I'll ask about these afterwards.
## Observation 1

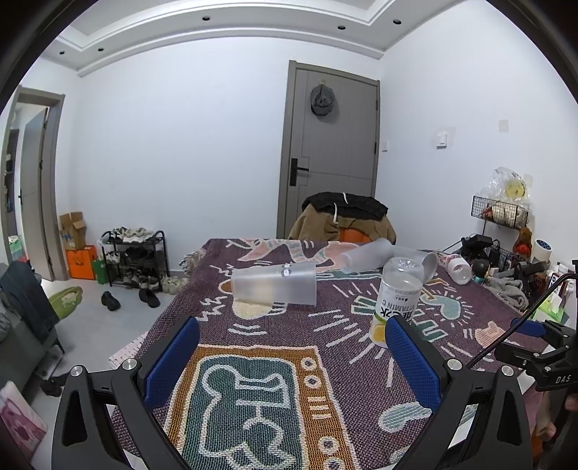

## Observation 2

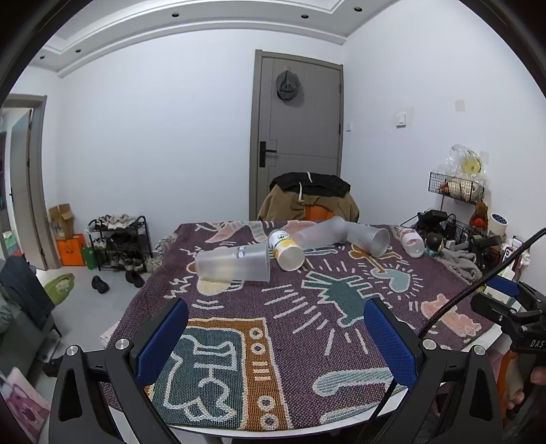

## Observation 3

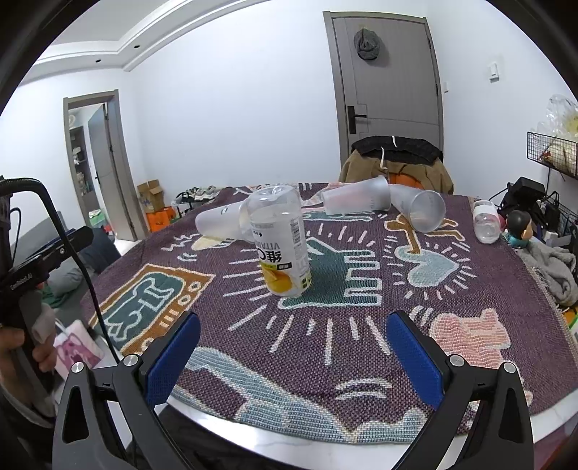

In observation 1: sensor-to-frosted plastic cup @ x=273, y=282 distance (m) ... 0.4
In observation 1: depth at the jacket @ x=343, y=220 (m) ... 1.3
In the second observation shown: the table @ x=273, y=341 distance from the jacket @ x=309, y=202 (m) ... 1.1
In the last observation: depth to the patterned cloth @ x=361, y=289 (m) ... 0.3
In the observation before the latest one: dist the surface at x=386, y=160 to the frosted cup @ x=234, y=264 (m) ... 1.4
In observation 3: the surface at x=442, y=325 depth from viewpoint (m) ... 0.2
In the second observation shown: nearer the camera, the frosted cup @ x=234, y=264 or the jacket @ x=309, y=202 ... frosted cup
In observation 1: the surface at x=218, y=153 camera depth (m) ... 1.6
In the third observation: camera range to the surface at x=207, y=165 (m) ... 2.0
